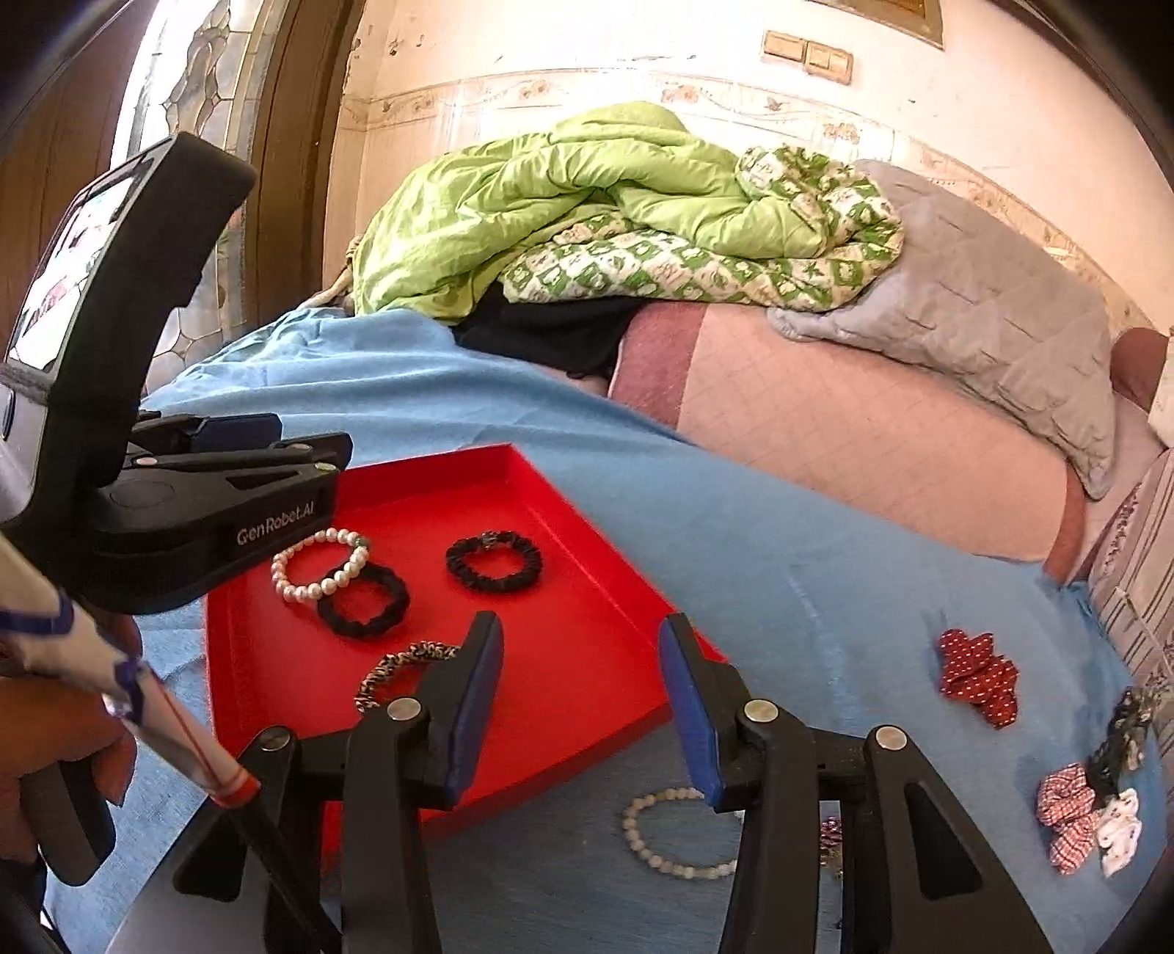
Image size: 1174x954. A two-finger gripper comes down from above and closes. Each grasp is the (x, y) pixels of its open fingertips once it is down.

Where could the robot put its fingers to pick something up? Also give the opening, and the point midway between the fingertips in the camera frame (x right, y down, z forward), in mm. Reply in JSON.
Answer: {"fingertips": [[438, 574], [543, 550]], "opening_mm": 74, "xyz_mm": [-55, 35, 283]}

